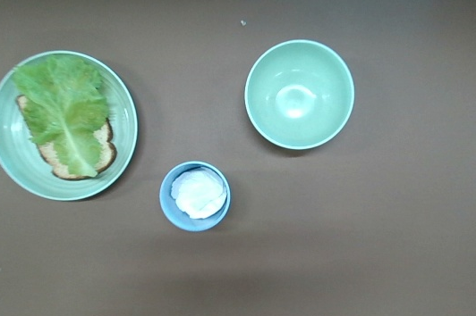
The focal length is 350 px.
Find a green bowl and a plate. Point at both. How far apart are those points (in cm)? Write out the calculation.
Green bowl: pixel (299, 90), depth: about 46.9 cm
Plate: pixel (19, 157), depth: about 47.3 cm
Gap in the image plane: about 39.4 cm
Depth gap = 47.3 - 46.9 = 0.4 cm
Distance = sqrt(gap in the image plane^2 + depth gap^2) = sqrt(39.4^2 + 0.4^2) = 39.4 cm
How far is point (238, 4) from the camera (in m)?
0.476
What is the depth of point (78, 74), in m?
0.454
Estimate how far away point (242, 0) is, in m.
0.476
